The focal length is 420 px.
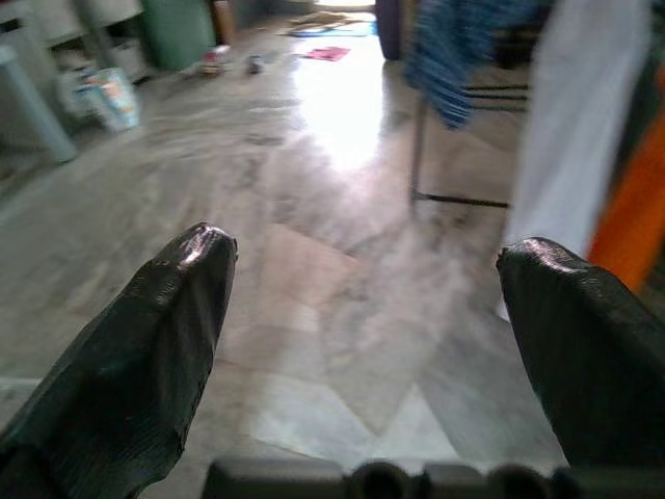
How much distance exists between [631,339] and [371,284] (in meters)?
1.059

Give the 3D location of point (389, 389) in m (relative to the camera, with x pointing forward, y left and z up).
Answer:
(0.898, -0.120, -0.307)

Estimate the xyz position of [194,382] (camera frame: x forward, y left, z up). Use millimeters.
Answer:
(77, 25, -25)

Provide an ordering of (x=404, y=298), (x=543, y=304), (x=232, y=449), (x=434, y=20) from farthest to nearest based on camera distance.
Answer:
(x=404, y=298) → (x=232, y=449) → (x=434, y=20) → (x=543, y=304)

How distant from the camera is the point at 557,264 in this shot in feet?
0.263

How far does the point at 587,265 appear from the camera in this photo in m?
0.078

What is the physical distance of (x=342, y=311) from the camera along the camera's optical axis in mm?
1054

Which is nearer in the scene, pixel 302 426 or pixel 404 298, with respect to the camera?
pixel 302 426

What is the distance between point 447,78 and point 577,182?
0.255 meters

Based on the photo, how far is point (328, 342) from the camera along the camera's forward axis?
38.99 inches

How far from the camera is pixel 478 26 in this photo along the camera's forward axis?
63.6 cm

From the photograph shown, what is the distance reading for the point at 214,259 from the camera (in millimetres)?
86

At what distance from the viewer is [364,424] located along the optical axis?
85.0cm

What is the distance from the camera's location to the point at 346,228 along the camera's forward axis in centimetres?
128.9

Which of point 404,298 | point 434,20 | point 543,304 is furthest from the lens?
point 404,298

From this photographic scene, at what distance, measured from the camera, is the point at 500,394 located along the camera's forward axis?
87.4 centimetres

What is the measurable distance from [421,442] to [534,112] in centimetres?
64.7

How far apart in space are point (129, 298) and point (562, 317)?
74 millimetres

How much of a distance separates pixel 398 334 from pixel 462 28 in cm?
64.2

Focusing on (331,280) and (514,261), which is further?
(331,280)

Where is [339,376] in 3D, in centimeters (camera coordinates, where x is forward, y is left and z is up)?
(92.7, -1.6, -29.0)

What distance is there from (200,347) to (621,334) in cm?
7.0

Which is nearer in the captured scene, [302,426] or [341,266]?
[302,426]
